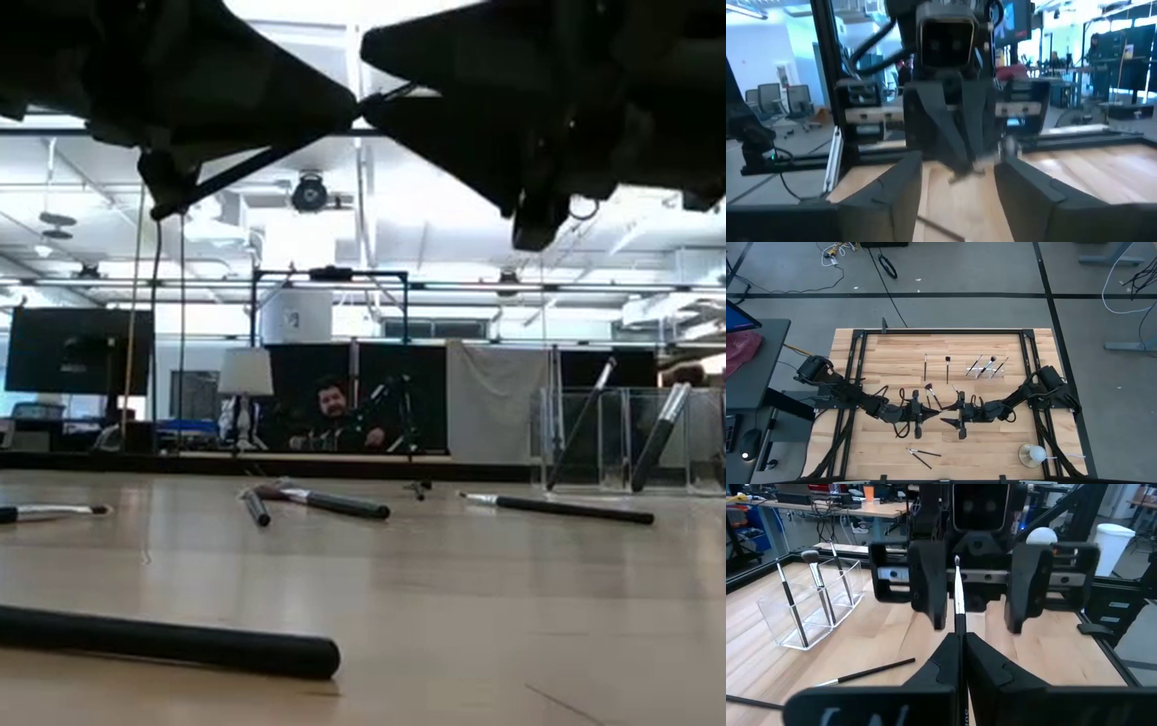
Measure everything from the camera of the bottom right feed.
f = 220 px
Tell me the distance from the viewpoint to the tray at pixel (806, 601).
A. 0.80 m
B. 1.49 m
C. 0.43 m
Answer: C. 0.43 m
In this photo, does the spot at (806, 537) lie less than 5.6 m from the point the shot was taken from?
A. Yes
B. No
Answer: A. Yes
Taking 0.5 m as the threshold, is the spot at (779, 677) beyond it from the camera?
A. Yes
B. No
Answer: B. No
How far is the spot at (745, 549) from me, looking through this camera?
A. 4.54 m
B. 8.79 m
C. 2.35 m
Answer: C. 2.35 m
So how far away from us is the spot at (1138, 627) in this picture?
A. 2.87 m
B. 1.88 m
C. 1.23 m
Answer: B. 1.88 m
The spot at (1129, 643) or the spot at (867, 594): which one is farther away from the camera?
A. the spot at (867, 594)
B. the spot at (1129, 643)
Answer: B. the spot at (1129, 643)
